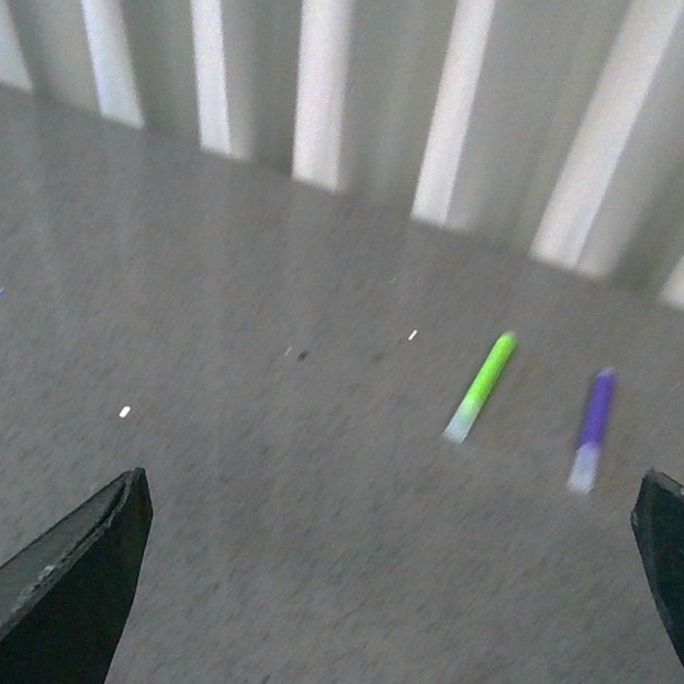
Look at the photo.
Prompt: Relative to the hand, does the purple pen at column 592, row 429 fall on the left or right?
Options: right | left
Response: right

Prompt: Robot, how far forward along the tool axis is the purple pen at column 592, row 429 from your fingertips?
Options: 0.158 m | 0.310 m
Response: 0.310 m

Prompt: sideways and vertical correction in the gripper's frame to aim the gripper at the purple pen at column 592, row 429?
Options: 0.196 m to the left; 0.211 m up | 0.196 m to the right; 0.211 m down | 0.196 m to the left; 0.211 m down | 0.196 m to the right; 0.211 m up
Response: 0.196 m to the right; 0.211 m down

